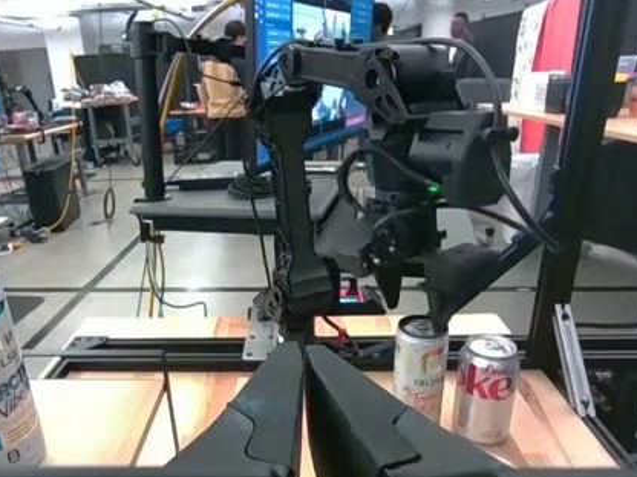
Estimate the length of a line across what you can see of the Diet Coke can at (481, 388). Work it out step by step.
Physical size ≈ 6.3 cm
Edges: (457, 385), (514, 393)
Size in pixels = √((514 - 457)² + (393 - 385)²) = 58 px
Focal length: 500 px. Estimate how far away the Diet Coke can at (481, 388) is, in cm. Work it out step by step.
Distance from the camera = focal length · physical size / size in pixels = 500 · 6.3 / 58 = 54.3 cm
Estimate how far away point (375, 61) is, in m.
0.430
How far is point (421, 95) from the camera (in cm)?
43.6
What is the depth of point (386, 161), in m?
0.463
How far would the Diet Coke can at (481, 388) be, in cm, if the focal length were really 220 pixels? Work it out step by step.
Distance from the camera = focal length · physical size / size in pixels = 220 · 6.3 / 58 = 23.9 cm
